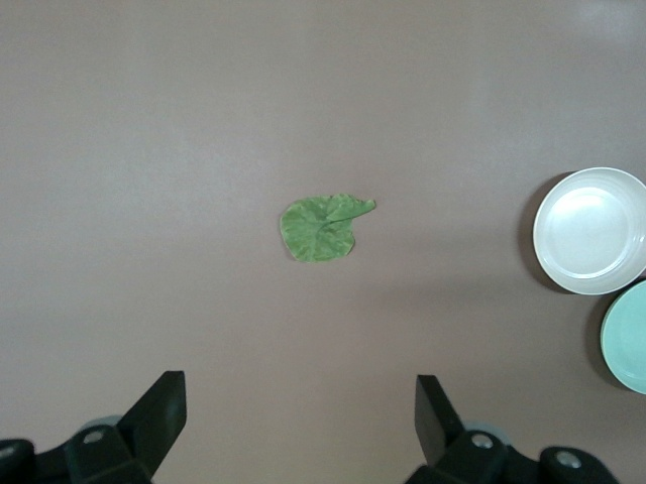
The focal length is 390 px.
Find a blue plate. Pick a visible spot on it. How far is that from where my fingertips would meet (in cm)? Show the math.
Where the fingertips would meet: at (301, 394), depth ≈ 16.4 cm
Blue plate: at (624, 322), depth ≈ 62.7 cm
Ahead = object depth − fingertip depth = 62.7 − 16.4 = 46.3 cm
Right of the fingertips ≈ 49.2 cm
Down from the fingertips ≈ 6.0 cm
Distance = √(ahead² + right² + down²) = √(46.3² + 49.2² + 6.0²) = 67.8 cm
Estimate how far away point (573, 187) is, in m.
0.600
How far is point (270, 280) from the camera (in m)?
0.626
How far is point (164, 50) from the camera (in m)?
0.589
